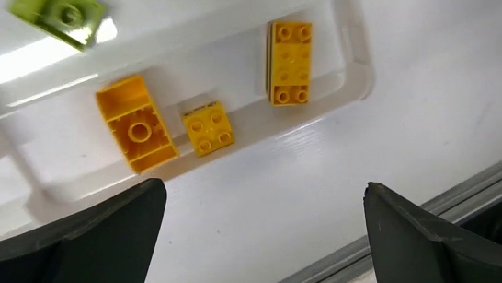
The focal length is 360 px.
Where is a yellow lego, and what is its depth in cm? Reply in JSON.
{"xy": [131, 114], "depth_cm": 23.3}
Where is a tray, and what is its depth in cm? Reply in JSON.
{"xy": [186, 25], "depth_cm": 26.2}
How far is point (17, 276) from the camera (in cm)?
6.6
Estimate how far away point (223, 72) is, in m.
0.282
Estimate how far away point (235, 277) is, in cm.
35.1
